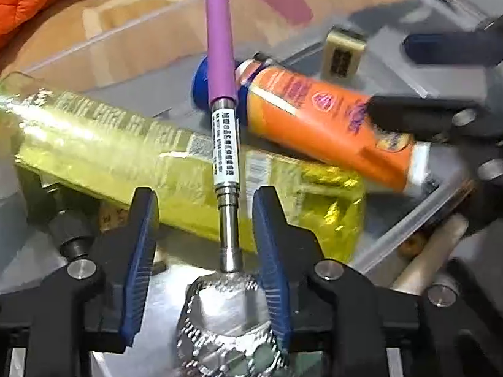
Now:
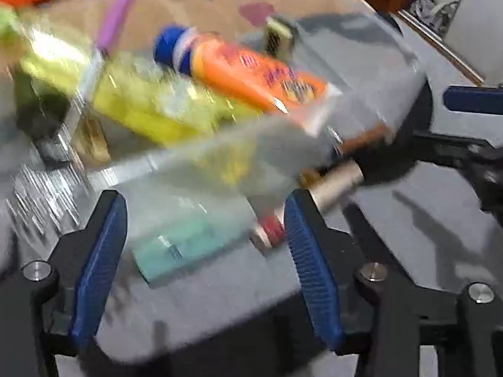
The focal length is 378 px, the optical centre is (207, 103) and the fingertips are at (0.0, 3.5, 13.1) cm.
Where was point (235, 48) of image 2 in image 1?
[301, 82]
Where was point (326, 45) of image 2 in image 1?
[389, 48]
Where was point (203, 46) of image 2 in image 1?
[258, 83]
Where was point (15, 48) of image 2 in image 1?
[2, 128]
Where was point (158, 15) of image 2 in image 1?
[175, 27]
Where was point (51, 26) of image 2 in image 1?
[47, 93]
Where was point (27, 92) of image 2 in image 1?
[34, 181]
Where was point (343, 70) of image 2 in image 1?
[415, 80]
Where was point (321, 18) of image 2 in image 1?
[373, 11]
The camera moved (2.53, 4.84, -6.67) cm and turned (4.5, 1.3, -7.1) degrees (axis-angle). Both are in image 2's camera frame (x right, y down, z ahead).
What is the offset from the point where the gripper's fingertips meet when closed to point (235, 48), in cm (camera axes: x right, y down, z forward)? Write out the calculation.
Same point in image 1: (301, 82)
Lens distortion: small
With the camera's turn undone = (301, 82) rotated by (-4.5, -1.3, 7.1) degrees = (292, 123)
Shift in y = 123 - 48 = 75 px
Pixels from centre = 123 - 103 = 20 px
Depth = (focal length * move down - pixels from centre * move ahead) / shift = (378 * 4.84 - 20 * (-6.67)) / 75 = (1829.52 - (-133.4)) / 75 = 1962.92 / 75 = 26.2 cm
Right of the camera = (x - centre x) * depth / focal length = (235 - 207) * 26.2 / 378 = 1.9 cm
Down from the camera = (y - centre y) * depth / focal length = (48 - 103) * 26.2 / 378 = -3.8 cm
Offset = (right, down, depth) - fingertips = (1.9, -3.8, 26.2) - (0.0, 3.5, 13.1) = (1.9, -7.3, 13.1) cm
Between the fingers? no
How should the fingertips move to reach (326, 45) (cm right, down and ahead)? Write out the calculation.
Same point in image 1: (389, 48)
Lens distortion: too large to triangulate
Depth by eye: about 29.5 cm
Right of the camera: about 9.8 cm
Down from the camera: about -4.7 cm
Offset = (right, down, depth) - fingertips = (9.8, -4.7, 29.5) - (0.0, 3.5, 13.1) = (9.8, -8.2, 16.4) cm
Between the fingers? no
